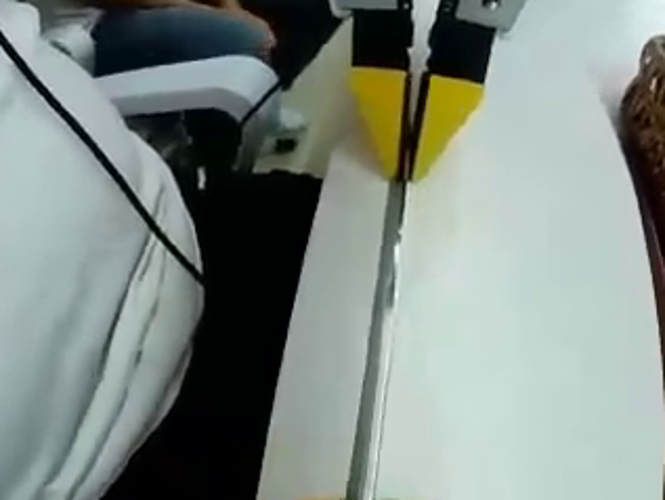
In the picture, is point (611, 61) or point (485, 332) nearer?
point (485, 332)

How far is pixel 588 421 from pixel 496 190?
0.10 meters

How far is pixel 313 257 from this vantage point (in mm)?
160

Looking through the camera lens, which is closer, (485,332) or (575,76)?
(485,332)

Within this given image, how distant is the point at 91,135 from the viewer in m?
0.20

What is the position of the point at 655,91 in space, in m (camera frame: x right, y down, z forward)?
(0.166, -0.091, 0.179)

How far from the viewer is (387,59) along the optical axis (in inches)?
6.18

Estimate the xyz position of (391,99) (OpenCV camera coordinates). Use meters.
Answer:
(0.022, -0.058, 0.164)

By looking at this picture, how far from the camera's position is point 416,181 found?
0.597 feet

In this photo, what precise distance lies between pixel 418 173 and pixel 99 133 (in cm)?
16.8

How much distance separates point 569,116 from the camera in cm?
21.6

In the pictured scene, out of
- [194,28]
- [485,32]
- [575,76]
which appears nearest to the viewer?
[485,32]

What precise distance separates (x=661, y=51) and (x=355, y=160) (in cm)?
18.1

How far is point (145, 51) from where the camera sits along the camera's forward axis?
608mm

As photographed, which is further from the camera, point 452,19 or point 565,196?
point 565,196

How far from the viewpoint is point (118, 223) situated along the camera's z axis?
8.57 inches

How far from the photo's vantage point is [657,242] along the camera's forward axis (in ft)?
0.54

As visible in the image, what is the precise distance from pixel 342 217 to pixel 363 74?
5.6 cm

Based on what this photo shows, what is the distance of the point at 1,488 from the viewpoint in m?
0.14

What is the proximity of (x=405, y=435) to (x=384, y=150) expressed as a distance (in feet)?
0.36

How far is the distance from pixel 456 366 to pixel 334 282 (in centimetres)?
5.0

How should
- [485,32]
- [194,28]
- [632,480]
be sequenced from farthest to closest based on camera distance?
[194,28] → [485,32] → [632,480]

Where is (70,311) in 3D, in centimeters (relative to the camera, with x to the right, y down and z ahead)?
(-12.6, 2.5, 18.6)
